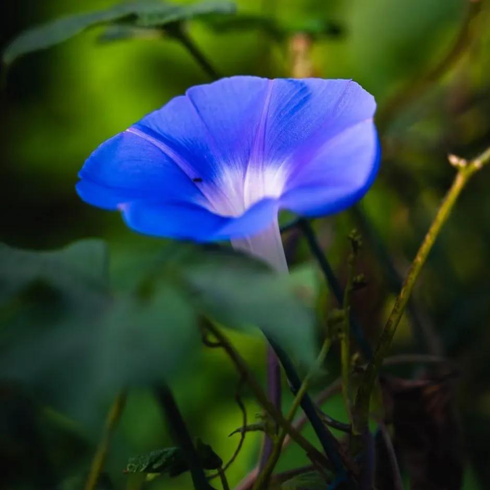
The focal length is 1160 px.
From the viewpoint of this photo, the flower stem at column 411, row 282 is 22.0 centimeters away.
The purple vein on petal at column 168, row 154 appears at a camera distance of 23.3 centimeters.
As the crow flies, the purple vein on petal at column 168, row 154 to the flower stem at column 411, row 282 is 5.5 centimeters.
